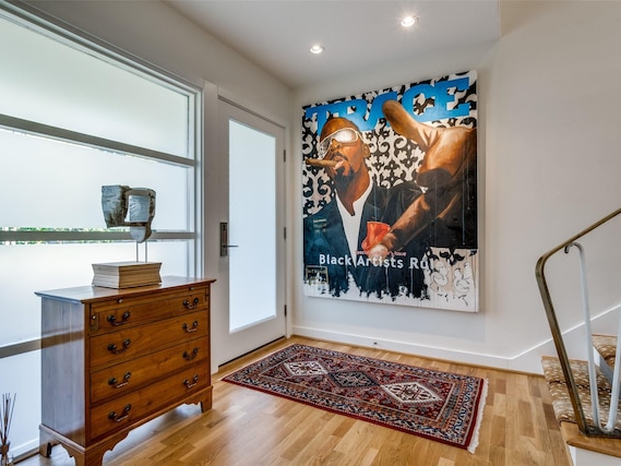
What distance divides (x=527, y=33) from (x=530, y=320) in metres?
2.25

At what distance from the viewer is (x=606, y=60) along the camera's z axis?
2.52m

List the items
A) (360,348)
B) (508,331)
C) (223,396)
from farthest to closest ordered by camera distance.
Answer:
(360,348) > (508,331) > (223,396)

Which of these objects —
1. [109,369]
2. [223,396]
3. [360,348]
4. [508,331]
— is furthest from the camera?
[360,348]

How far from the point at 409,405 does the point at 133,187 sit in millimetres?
2269

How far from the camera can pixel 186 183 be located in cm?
264

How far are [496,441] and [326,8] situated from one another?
2850mm

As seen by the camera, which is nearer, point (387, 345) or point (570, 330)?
point (570, 330)

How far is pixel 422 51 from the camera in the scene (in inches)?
120

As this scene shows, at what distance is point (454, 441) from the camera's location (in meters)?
1.82

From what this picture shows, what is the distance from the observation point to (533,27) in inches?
107

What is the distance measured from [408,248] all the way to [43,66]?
111 inches

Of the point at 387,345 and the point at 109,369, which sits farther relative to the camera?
the point at 387,345

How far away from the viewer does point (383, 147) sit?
126 inches

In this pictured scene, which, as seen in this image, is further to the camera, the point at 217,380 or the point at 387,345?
the point at 387,345

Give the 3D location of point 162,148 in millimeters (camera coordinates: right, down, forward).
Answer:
(-1051, -595, 2449)

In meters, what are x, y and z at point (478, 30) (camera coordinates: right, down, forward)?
(1.31, -1.58, 2.71)

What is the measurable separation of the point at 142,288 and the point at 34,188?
74cm

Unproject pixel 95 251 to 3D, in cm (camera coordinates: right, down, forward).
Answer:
(-127, 11, 204)

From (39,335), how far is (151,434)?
789 mm

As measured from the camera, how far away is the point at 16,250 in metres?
1.70

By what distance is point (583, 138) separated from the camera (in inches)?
101

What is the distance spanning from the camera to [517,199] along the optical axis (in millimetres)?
2769
